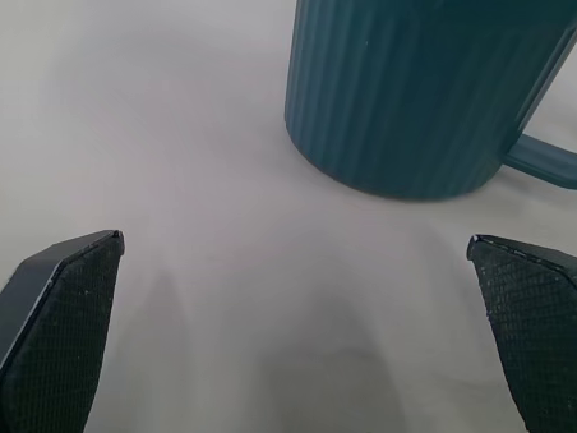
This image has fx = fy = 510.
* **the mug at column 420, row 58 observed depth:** 12.2 centimetres
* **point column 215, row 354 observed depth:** 11.3 centimetres
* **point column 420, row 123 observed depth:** 13.6 centimetres
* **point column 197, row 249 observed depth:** 13.2 centimetres
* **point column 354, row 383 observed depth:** 11.3 centimetres
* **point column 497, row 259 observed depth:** 9.8 centimetres
